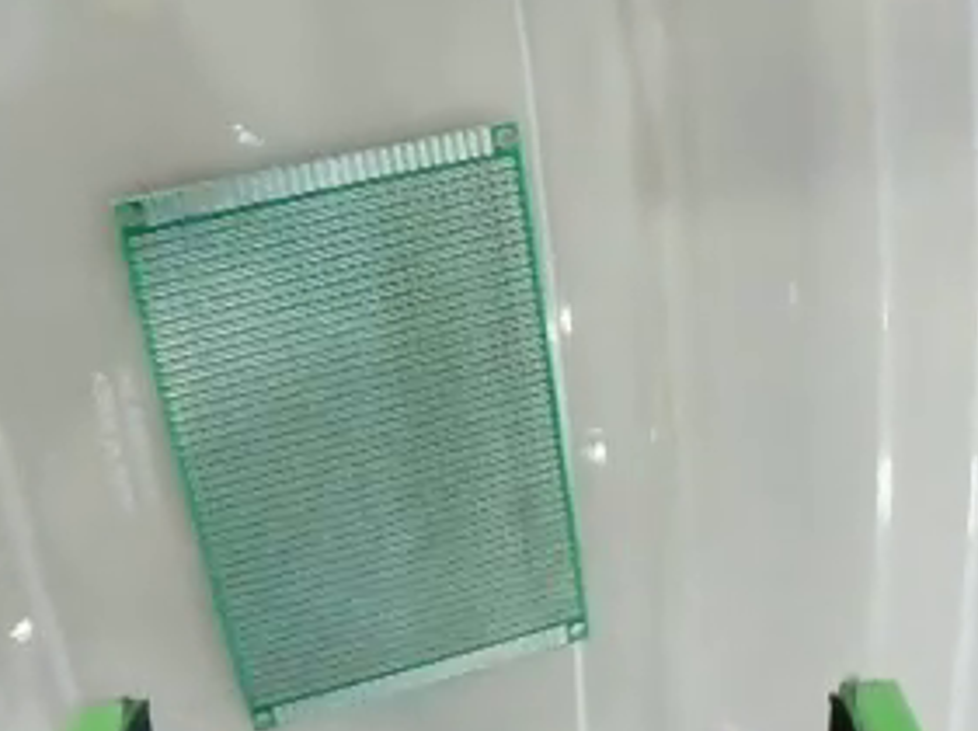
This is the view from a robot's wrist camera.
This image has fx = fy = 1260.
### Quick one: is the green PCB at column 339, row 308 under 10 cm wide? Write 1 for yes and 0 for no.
1

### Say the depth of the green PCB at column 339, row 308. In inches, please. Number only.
9.6

